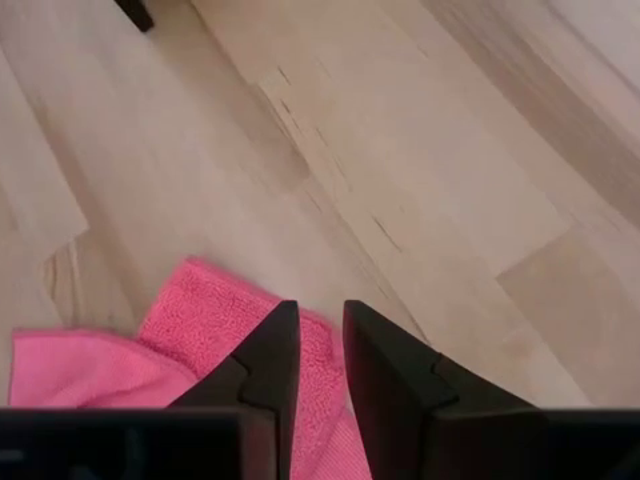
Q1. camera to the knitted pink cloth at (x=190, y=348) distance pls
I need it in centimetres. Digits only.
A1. 23.6

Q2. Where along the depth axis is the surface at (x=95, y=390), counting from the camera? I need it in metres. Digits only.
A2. 0.229

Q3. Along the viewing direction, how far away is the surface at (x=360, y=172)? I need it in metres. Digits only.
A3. 0.247

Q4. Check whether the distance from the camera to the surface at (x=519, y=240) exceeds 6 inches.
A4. yes

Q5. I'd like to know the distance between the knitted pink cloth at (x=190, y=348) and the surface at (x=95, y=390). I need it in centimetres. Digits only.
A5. 5.7

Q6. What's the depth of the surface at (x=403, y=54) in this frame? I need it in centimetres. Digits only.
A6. 25.5

